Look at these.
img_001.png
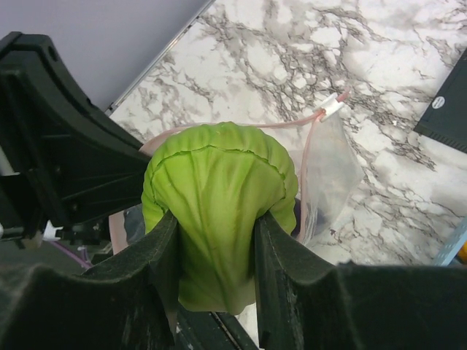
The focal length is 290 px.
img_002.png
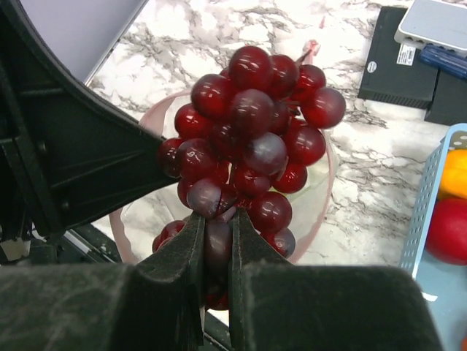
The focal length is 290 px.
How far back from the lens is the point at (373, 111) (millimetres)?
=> approximately 448mm
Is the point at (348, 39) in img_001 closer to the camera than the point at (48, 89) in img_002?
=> no
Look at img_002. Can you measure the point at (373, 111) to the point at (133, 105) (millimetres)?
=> approximately 429mm
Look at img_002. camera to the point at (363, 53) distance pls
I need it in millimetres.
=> approximately 477mm
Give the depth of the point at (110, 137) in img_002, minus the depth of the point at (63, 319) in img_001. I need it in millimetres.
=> 96mm
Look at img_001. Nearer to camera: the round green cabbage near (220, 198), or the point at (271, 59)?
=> the round green cabbage near (220, 198)
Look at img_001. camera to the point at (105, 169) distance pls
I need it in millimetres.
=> approximately 171mm
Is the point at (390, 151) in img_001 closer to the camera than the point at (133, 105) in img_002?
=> yes
